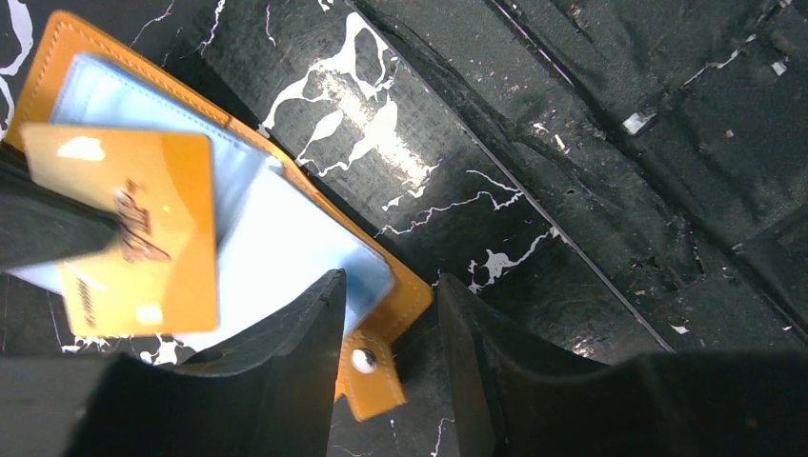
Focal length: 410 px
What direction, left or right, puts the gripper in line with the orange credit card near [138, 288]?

The answer is left.

